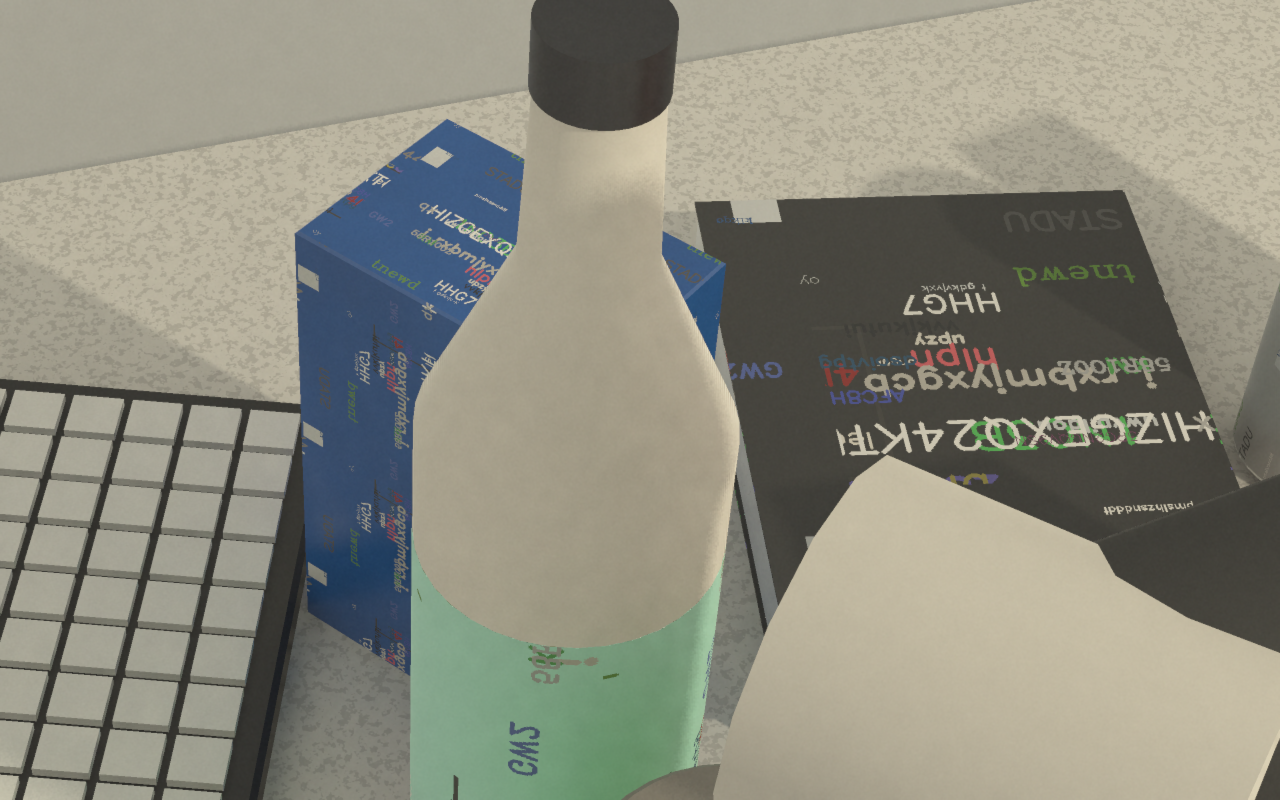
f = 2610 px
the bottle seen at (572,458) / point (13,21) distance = 562 millimeters
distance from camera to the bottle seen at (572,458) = 571 millimeters
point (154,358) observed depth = 878 millimeters
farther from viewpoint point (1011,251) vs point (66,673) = point (1011,251)
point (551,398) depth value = 567 millimeters
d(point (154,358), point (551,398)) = 343 millimeters
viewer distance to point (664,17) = 527 millimeters
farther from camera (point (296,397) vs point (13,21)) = point (13,21)
